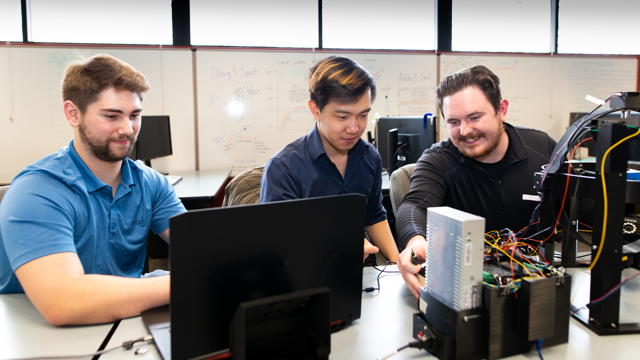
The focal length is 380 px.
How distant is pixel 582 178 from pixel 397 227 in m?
0.57

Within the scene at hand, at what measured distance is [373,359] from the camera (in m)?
0.76

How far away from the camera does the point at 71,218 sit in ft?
3.36

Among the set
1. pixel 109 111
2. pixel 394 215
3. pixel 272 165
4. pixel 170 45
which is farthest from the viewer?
pixel 170 45

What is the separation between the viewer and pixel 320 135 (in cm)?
146

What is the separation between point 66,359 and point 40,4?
161 inches

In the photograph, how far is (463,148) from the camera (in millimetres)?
1512

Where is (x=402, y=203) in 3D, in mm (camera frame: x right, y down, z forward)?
(310, 89, 1437)

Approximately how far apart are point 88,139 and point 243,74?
288 cm

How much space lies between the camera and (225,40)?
12.9ft

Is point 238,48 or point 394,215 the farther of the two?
point 238,48

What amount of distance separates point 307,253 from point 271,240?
85 mm

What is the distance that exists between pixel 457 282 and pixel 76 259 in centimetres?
88

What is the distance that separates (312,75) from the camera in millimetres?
1413

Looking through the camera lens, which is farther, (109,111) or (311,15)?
(311,15)

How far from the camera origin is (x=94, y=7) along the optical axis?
145 inches

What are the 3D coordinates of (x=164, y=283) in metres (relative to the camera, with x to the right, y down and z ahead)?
(-0.37, 0.25, 0.92)

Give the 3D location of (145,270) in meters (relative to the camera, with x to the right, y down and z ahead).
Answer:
(-0.82, 0.43, 1.79)

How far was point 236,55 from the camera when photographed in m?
3.86

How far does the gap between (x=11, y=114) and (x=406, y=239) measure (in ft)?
13.2

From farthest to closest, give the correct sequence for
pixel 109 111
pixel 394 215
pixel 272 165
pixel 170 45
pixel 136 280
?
1. pixel 170 45
2. pixel 394 215
3. pixel 272 165
4. pixel 109 111
5. pixel 136 280

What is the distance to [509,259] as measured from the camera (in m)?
0.84
